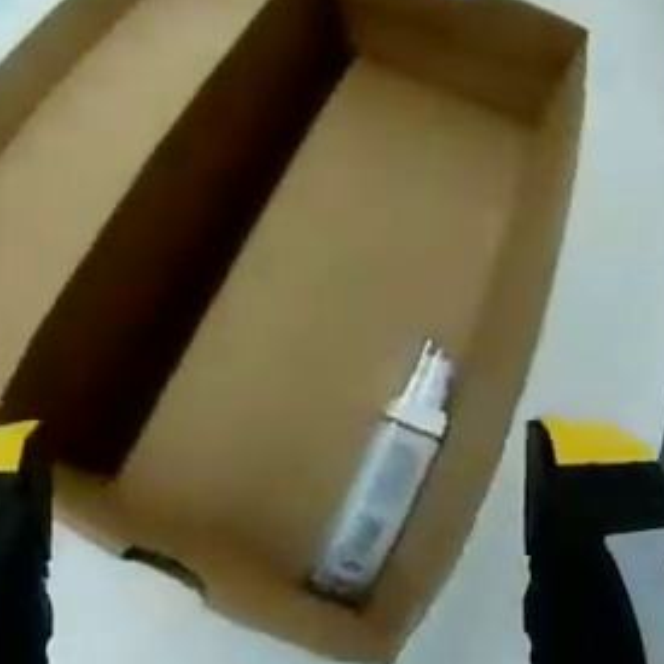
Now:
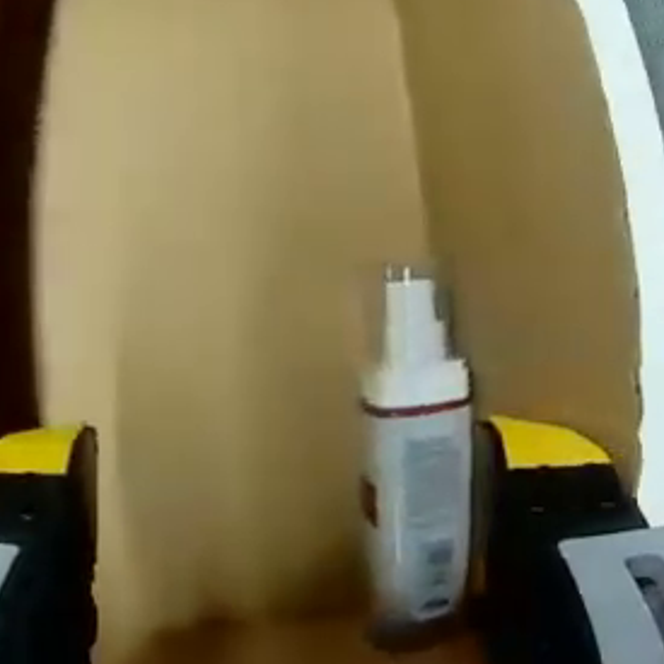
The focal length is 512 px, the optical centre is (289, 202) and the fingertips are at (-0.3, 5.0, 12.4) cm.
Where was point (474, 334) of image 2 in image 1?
[460, 406]
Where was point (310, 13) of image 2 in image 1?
[456, 191]
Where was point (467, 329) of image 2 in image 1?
[457, 402]
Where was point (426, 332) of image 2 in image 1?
[434, 390]
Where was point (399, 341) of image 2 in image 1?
[416, 386]
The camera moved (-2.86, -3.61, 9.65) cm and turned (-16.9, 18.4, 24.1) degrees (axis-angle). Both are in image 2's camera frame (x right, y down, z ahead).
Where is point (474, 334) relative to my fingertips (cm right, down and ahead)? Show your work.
In image 1: (460, 406)
Lens distortion: too large to triangulate
Estimated depth ~ 13.0 cm
Right of the camera ~ 5.1 cm
Down from the camera ~ 3.6 cm
Offset = (right, down, depth) - fingertips = (5.1, 3.6, 13.0) - (-0.3, 5.0, 12.4) = (5.4, -1.4, 0.6) cm
Between the fingers? no
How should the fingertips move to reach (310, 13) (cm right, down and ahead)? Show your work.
In image 1: (456, 191)
Lens distortion: too large to triangulate
Estimated depth ~ 17.5 cm
Right of the camera ~ 0.8 cm
Down from the camera ~ -6.8 cm
Offset = (right, down, depth) - fingertips = (0.8, -6.8, 17.5) - (-0.3, 5.0, 12.4) = (1.1, -11.8, 5.1) cm
Between the fingers? no
